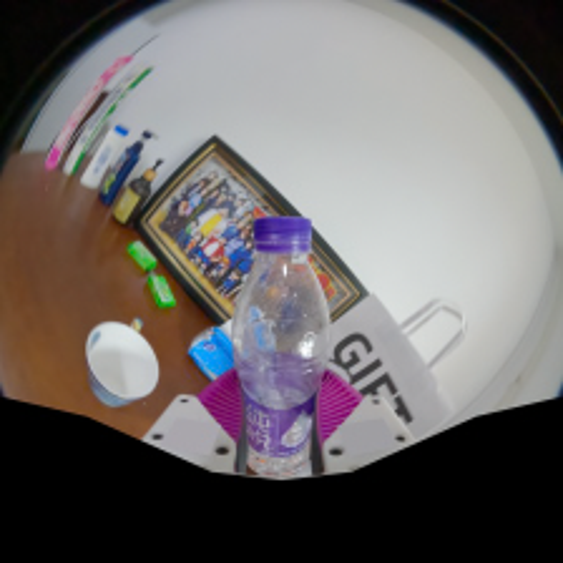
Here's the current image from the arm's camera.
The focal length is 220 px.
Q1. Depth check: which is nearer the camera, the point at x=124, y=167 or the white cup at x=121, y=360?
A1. white cup at x=121, y=360

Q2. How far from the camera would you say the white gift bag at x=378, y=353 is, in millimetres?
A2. 358

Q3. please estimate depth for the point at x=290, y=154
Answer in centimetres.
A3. 53.1

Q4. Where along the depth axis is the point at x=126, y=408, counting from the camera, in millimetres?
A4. 211

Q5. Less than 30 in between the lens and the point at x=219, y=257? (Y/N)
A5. Y

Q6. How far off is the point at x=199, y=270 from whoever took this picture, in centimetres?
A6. 53.9

